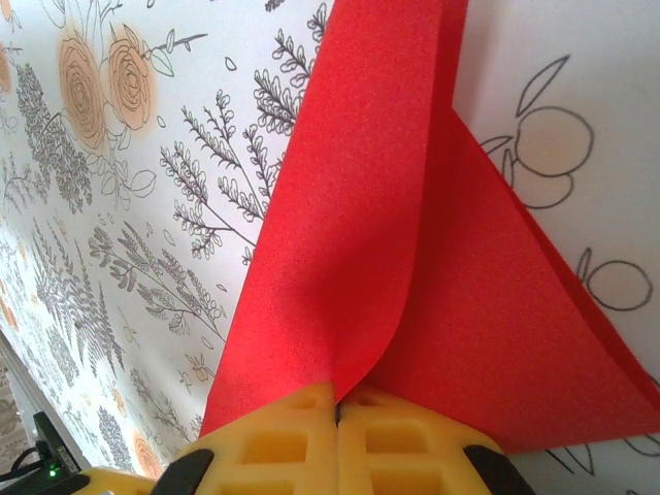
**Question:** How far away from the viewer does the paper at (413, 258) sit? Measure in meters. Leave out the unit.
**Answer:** 0.069

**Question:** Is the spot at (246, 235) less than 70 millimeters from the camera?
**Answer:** nope

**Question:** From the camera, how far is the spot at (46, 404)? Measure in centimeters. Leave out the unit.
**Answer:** 43.5

